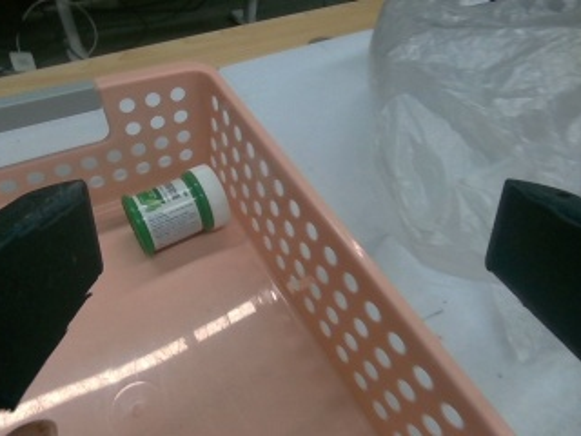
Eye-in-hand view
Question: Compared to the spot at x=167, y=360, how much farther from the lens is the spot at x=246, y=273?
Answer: 1.5 inches

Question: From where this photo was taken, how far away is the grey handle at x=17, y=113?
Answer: 7.7 inches

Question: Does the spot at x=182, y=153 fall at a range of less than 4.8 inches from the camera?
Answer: nope

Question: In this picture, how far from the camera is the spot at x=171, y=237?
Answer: 9.0 inches

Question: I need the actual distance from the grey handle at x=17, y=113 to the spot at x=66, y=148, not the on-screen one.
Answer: 1.4 inches

